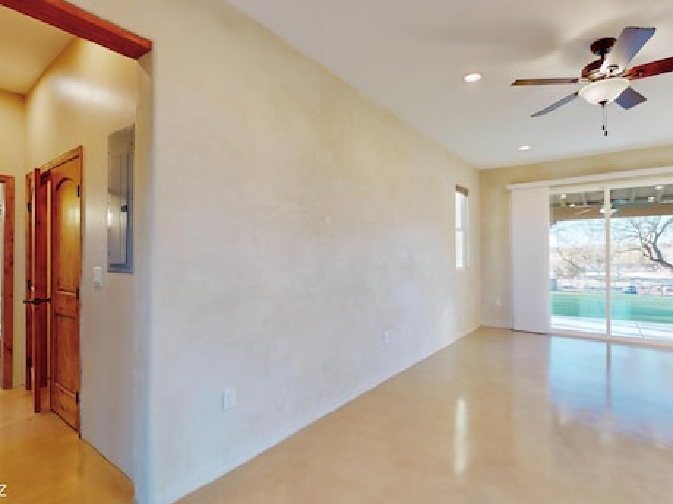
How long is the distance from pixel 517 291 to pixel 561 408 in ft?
10.8

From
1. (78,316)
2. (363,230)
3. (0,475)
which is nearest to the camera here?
(0,475)

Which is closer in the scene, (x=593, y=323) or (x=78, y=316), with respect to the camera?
(x=78, y=316)

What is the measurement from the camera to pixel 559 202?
5.73 metres

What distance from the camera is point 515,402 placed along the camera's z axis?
3124 mm

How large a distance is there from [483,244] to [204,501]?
223 inches

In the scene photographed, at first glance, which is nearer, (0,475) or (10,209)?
(0,475)

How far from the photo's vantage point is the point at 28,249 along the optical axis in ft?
12.2

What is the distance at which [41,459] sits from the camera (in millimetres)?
2532

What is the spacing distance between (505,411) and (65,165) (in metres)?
3.99

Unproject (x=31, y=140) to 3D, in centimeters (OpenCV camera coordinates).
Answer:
(-283, -104, 376)

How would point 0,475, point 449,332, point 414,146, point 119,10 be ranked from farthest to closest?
point 449,332
point 414,146
point 0,475
point 119,10

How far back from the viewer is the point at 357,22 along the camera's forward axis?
2.39m

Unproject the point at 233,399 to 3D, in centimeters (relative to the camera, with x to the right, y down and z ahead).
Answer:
(-61, 89, 232)

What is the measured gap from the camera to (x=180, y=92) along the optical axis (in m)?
2.04

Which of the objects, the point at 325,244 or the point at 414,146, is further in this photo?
the point at 414,146

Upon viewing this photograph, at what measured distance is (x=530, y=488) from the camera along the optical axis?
78.0 inches

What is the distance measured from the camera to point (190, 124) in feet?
6.83

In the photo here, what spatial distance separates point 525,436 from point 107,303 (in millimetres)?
2954

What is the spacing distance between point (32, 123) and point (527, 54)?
4344 mm

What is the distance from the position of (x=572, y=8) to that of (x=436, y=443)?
290cm

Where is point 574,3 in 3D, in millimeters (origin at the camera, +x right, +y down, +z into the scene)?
(1410, -1470, 2085)

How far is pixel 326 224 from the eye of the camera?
3026mm
